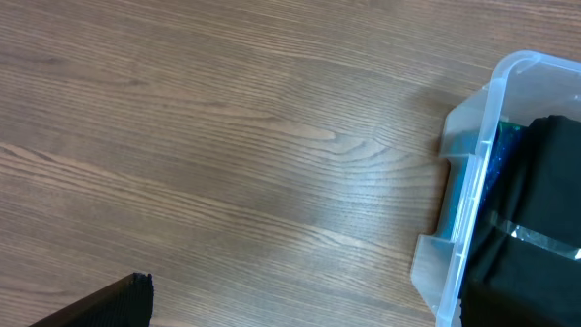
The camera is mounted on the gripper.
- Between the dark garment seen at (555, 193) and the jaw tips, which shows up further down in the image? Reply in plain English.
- The jaw tips are further down in the image.
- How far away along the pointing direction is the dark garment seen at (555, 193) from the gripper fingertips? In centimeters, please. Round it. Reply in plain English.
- Still 21 cm.
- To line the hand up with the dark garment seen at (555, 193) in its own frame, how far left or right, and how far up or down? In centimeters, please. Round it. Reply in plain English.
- It's 25 cm to the right and 8 cm down in the gripper's frame.
